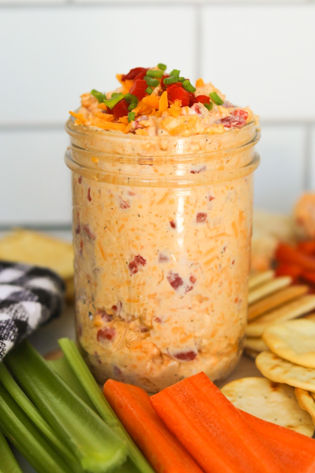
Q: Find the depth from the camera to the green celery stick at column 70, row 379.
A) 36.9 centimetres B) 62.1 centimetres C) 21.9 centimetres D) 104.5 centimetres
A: A
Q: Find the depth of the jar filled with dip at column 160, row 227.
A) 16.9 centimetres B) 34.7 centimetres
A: B
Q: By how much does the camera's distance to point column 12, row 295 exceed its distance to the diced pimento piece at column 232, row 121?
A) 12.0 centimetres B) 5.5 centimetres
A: B
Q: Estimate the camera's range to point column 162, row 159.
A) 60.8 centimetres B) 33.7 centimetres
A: B
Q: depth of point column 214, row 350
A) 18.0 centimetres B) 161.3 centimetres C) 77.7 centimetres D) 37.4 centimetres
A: D
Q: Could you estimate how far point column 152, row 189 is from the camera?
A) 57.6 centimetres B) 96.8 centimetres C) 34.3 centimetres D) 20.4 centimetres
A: C
